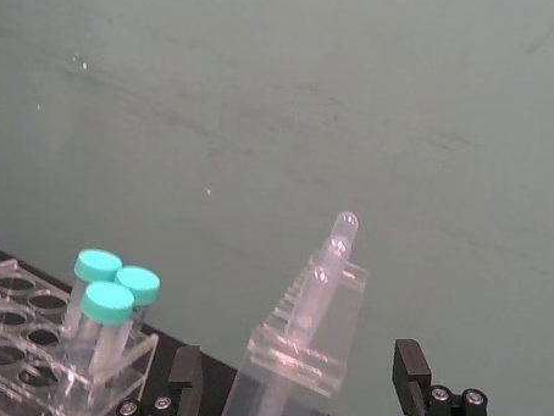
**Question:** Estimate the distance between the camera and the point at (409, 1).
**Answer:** around 72.8 centimetres

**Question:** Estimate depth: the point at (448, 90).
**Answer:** around 73.4 centimetres

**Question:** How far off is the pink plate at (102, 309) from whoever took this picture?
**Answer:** no pink plate in this image

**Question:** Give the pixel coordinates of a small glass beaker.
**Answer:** not in view

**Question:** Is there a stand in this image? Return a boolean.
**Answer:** true

